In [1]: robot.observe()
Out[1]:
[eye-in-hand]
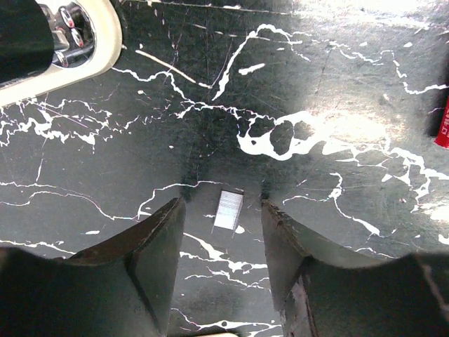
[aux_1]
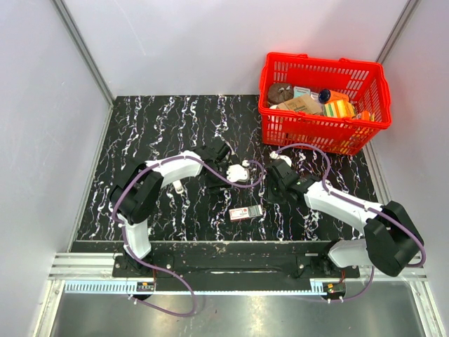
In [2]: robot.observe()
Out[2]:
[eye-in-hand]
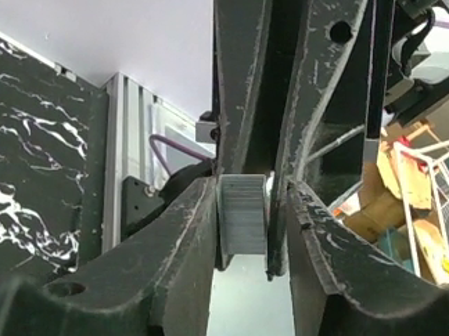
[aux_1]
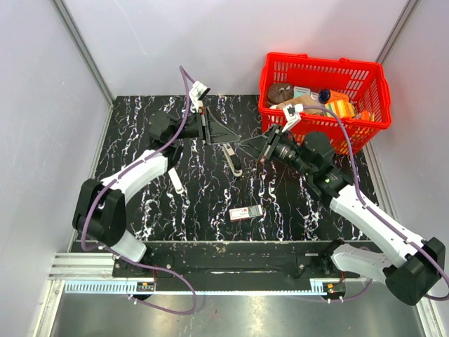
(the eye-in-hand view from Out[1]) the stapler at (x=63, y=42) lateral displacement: Left 0.06 m
